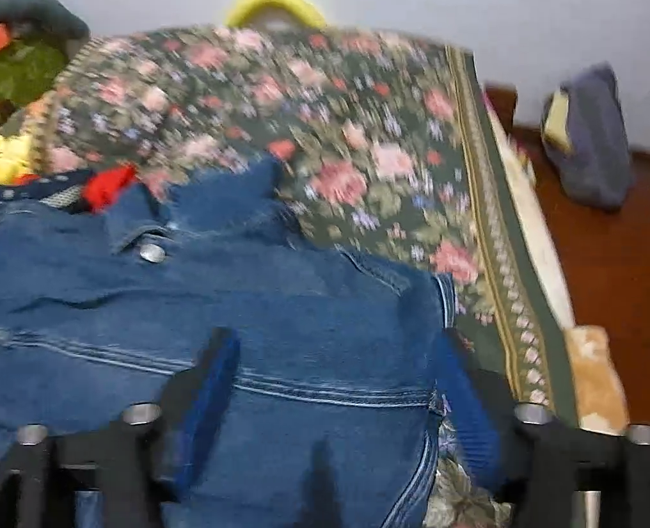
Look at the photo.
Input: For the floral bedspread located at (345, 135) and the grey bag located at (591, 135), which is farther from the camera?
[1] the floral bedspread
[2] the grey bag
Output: 2
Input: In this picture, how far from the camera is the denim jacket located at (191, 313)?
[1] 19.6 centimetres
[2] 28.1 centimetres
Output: 2
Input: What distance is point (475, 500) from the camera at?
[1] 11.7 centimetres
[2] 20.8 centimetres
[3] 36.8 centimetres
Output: 2
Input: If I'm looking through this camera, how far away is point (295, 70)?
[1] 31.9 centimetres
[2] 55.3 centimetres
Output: 2
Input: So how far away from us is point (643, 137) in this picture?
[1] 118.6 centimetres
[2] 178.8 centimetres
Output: 1
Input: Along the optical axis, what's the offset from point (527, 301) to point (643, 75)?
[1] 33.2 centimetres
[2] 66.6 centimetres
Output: 2
